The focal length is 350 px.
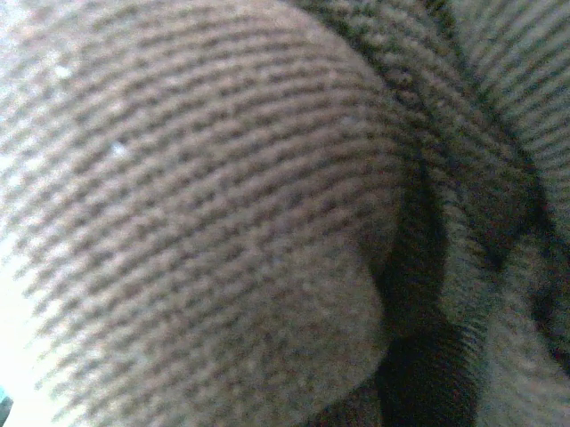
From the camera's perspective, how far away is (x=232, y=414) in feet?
0.162

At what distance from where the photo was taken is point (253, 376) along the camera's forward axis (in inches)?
1.99

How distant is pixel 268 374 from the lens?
0.168 feet

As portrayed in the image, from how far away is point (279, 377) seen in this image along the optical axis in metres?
0.052

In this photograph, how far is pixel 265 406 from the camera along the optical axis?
51 millimetres

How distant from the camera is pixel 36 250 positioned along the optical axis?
45mm

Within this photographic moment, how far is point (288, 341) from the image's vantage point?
0.052 metres

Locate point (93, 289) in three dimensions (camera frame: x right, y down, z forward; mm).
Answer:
(-25, 9, 45)

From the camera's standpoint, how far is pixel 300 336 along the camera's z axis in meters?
0.053

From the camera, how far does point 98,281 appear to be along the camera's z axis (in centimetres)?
4.5

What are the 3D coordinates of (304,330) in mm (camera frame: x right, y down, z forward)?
(3, 17, 53)
